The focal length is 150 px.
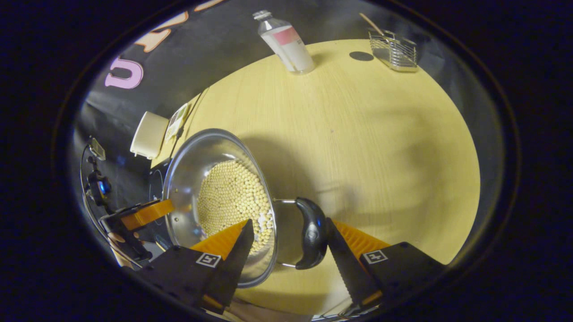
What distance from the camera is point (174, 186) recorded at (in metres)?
0.23

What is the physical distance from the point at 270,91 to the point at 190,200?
0.32 metres

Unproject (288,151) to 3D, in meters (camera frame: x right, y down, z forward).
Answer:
(0.003, -0.021, 0.209)

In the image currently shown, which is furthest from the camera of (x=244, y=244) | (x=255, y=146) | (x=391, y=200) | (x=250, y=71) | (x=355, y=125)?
(x=250, y=71)

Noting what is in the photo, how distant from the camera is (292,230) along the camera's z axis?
0.18 metres

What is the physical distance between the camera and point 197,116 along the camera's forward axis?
0.38 meters

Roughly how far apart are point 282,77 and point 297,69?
47 millimetres

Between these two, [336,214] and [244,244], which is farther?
[336,214]

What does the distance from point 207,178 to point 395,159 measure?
331 millimetres

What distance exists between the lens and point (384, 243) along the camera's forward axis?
0.248 feet

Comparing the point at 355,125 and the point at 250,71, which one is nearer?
the point at 355,125

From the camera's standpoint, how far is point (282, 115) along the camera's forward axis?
23.0cm

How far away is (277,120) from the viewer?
0.23 metres

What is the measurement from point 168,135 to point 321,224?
0.63 m

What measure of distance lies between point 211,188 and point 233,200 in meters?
0.07

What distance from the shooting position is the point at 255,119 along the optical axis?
253 millimetres

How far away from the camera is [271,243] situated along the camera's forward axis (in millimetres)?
177

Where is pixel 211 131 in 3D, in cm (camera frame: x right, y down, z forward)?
(-11.0, -5.5, 18.5)

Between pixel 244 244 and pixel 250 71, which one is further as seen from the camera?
pixel 250 71

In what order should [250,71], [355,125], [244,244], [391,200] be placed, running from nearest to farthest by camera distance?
[244,244]
[391,200]
[355,125]
[250,71]

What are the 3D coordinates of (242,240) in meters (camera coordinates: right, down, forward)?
(-0.038, 0.074, 0.103)

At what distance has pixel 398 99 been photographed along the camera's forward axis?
14.9 cm

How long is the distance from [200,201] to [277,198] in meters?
0.19
